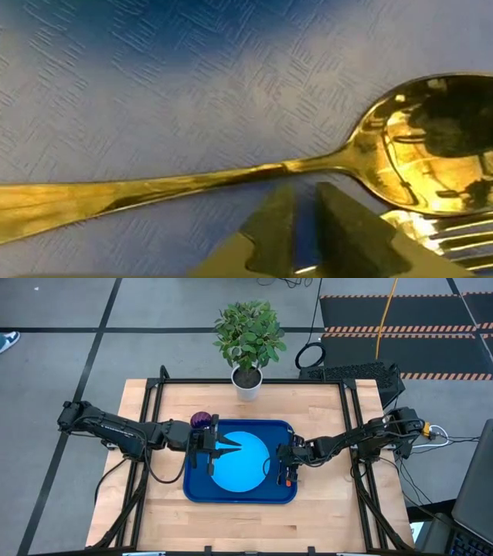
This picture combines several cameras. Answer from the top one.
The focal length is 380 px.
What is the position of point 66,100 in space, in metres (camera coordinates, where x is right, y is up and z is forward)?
(-0.054, 0.012, 0.115)

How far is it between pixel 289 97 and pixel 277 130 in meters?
0.010

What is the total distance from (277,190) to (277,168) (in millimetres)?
11

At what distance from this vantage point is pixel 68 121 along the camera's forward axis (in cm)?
11.4

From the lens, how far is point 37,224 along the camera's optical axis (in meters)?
0.111

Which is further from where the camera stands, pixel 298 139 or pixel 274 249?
pixel 298 139

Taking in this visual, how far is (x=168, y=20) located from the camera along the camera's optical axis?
4.40 inches

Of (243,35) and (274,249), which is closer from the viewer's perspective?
(274,249)

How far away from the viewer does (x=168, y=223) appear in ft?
0.365

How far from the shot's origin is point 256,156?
11.0cm

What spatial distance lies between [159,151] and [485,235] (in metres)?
0.096

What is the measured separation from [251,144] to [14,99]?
0.237ft

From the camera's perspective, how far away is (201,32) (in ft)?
0.366

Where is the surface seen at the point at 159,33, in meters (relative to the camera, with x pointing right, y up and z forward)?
(-0.025, 0.031, 0.112)

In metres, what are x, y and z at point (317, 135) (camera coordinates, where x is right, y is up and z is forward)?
(0.021, 0.001, 0.108)

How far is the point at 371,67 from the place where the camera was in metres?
0.109

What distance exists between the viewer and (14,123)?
0.377ft

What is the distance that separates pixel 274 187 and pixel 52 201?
6.4cm

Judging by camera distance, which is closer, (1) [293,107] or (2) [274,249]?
(2) [274,249]

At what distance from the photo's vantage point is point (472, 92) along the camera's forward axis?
103 mm

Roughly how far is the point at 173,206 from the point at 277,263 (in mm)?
57
